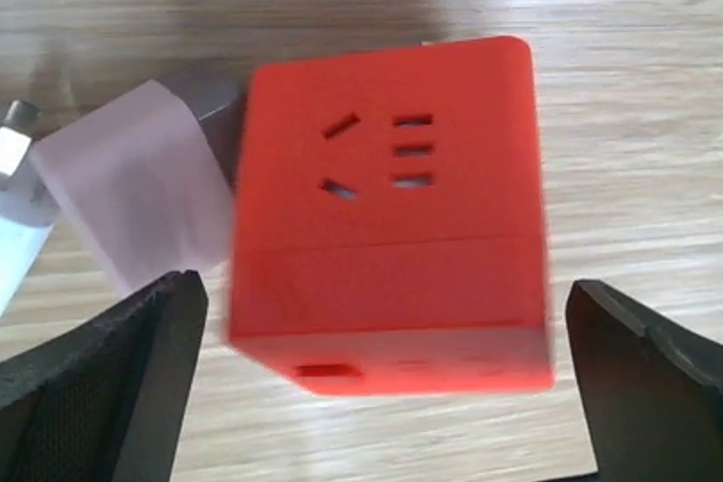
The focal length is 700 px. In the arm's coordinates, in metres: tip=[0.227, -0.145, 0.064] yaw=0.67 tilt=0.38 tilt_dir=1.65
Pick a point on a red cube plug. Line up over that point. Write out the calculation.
Red cube plug: pixel (388, 263)
Where the gripper would land: (384, 295)
Error right in the picture ≈ -0.002 m
Error up in the picture ≈ 0.018 m
Picture right, in the arm's axes = (cos(yaw), sin(yaw)) = (cos(0.67), sin(0.67)) = (0.784, 0.621)
Picture up, in the arm's axes = (-sin(yaw), cos(yaw)) = (-0.621, 0.784)
Move = error right * picture right + error up * picture up = -0.002 * (0.784, 0.621) + 0.018 * (-0.621, 0.784) = (-0.013, 0.013) m
New position = tip + move = (0.227, -0.145) + (-0.013, 0.013) = (0.214, -0.132) m
Length of the move = sqrt((-0.013)^2 + 0.013^2) = 0.018 m
Lined up to begin with (within 0.02 m)? 0.018 < 0.02, so yes
